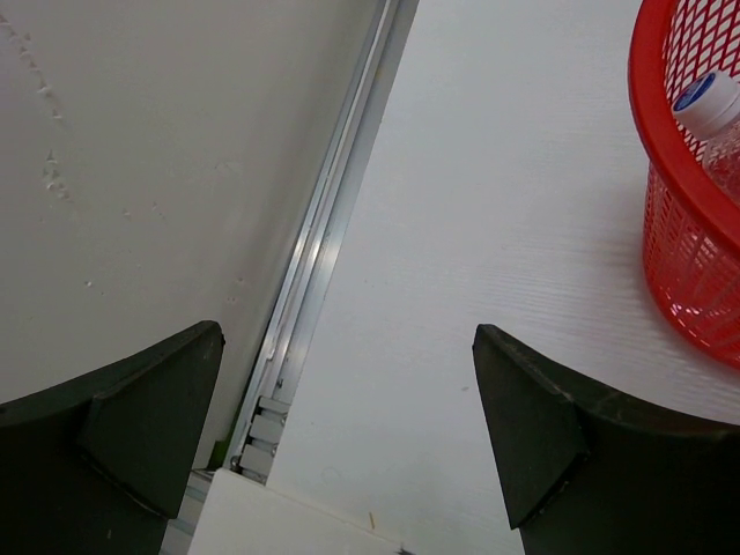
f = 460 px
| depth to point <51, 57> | 27.3 cm |
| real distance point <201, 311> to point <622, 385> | 36.6 cm |
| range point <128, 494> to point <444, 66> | 52.0 cm |
